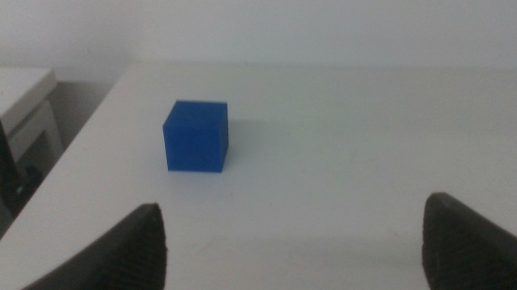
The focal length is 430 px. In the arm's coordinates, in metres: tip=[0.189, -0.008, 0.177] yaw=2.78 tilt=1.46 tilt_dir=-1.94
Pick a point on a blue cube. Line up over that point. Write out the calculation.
Blue cube: pixel (196, 136)
Going straight down, the gripper lands: below the image
Offset right in the image ≈ -0.079 m
Offset up in the image ≈ 0.247 m
Image right, in the arm's axes = (cos(yaw), sin(yaw)) = (cos(2.78), sin(2.78)) = (-0.935, 0.354)
Image up, in the arm's axes = (-sin(yaw), cos(yaw)) = (-0.354, -0.935)
Move = offset right × image right + offset up × image up = -0.079 × (-0.935, 0.354) + 0.247 × (-0.354, -0.935) = (-0.014, -0.259) m
Goal = tip + move = (0.189, -0.008) + (-0.014, -0.259) = (0.175, -0.267) m
Length of the move = √((-0.014)² + (-0.259)²) = 0.259 m
Lined up before moving (within 0.02 m)? 0.259 ≥ 0.02, so no
